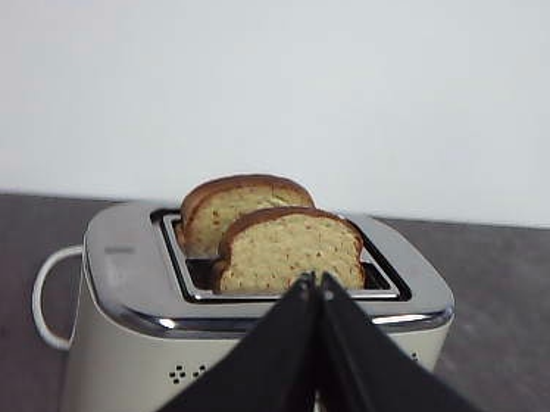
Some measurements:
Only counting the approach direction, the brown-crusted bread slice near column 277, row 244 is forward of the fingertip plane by 270 millimetres.
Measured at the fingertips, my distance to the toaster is 266 millimetres.
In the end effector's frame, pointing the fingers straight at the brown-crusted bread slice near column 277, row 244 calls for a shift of 25 millimetres left and 130 millimetres down.
